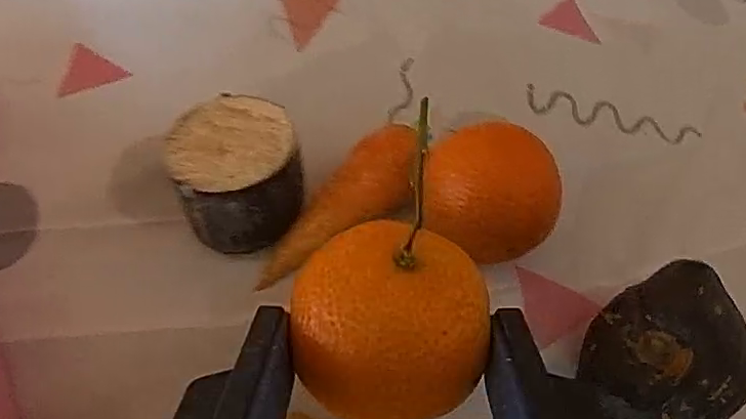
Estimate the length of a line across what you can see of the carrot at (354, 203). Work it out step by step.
Real size ≈ 5.1 cm
Endpoints: (299, 268), (416, 133)
Size in the image = sqrt((416 - 299)^2 + (268 - 133)^2) = 179 px
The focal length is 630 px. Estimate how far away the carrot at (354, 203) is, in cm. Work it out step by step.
Depth = focal length * real size / size in the image = 630 * 5.1 / 179 = 17.9 cm
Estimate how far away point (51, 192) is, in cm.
17.4
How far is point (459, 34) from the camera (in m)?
0.234
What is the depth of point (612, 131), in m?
0.214
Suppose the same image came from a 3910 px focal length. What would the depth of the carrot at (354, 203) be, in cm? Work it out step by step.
Depth = focal length * real size / size in the image = 3910 * 5.1 / 179 = 111.4 cm
